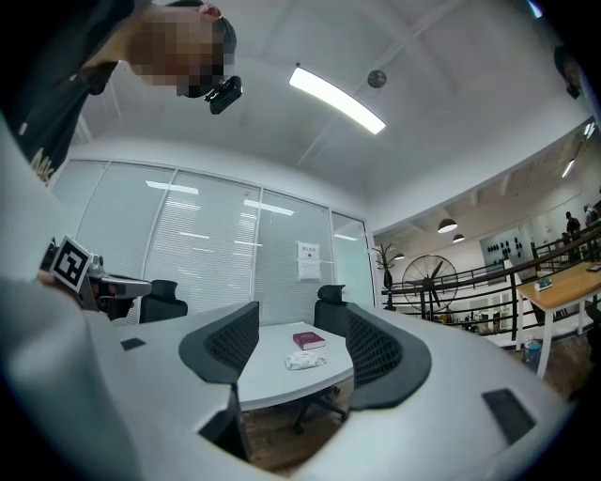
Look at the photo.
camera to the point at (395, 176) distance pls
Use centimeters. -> ~229 cm
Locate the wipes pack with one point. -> (305, 362)
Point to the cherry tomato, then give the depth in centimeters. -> The camera can't see the cherry tomato from here.
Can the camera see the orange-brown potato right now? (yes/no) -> No
